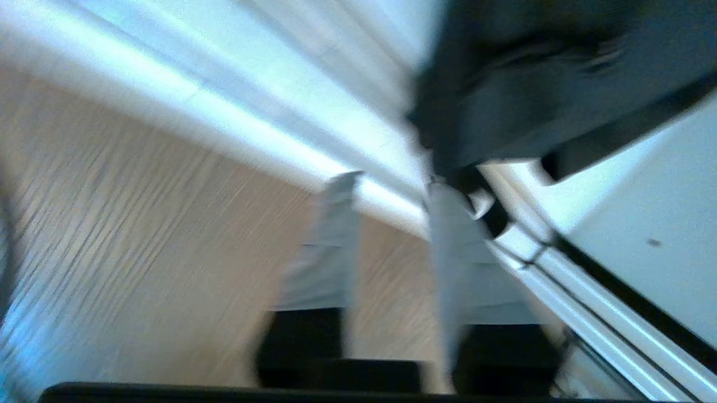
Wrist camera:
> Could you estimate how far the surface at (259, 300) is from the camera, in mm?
Roughly 432 mm.
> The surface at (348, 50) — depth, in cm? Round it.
Roughly 22 cm.
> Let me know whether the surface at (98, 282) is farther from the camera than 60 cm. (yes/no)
No.
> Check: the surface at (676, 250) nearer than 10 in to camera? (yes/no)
No.
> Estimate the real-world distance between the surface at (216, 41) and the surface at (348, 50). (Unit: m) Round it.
Roughly 0.08 m.
